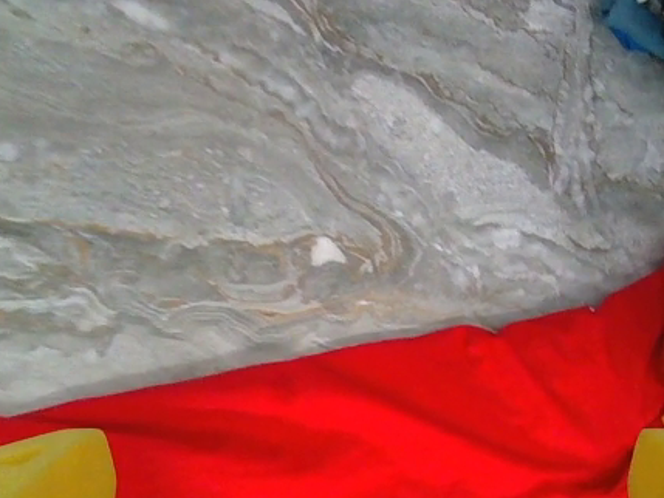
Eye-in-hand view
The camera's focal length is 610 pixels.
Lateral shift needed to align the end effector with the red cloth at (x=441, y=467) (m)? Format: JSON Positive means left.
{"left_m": -0.041}
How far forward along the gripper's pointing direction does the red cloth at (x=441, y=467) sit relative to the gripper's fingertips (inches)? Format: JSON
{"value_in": 7.1}
